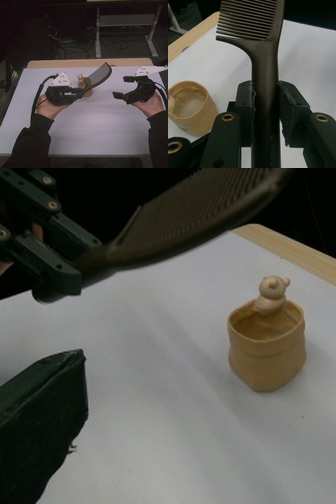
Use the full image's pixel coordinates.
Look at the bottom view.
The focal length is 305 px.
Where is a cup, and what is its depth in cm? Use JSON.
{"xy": [266, 343], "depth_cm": 27.8}
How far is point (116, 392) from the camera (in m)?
0.350
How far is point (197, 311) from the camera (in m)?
0.445
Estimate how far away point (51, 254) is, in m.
0.174
